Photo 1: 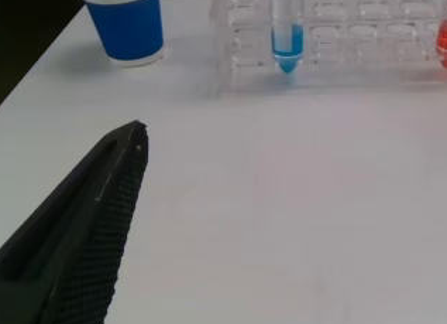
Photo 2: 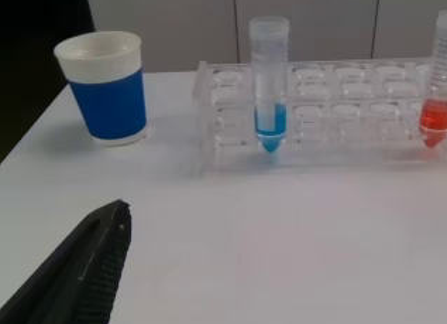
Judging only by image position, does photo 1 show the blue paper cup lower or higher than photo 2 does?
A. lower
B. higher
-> B
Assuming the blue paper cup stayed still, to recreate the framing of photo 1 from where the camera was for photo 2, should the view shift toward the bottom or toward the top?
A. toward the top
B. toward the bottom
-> B
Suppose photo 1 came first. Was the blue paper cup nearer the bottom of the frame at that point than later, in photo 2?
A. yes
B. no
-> B
